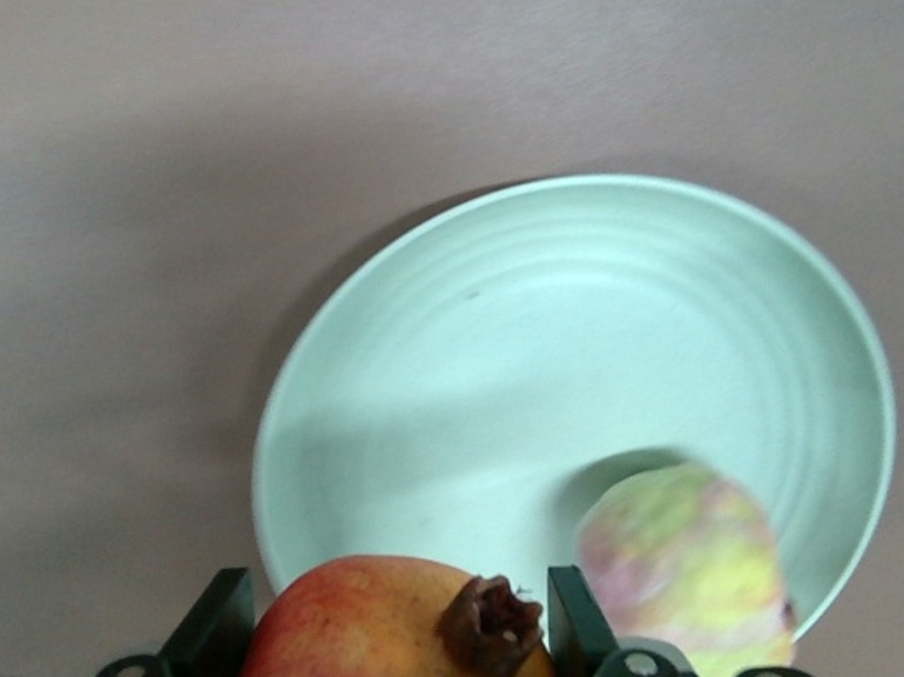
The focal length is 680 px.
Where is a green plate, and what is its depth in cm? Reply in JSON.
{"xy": [580, 347], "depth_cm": 24.2}
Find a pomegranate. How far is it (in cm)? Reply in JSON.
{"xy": [391, 667], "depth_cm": 11.1}
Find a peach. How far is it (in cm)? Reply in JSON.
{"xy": [688, 576], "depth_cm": 20.2}
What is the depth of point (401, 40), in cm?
20.9
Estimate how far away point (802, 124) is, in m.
0.22
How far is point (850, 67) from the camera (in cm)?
21.8
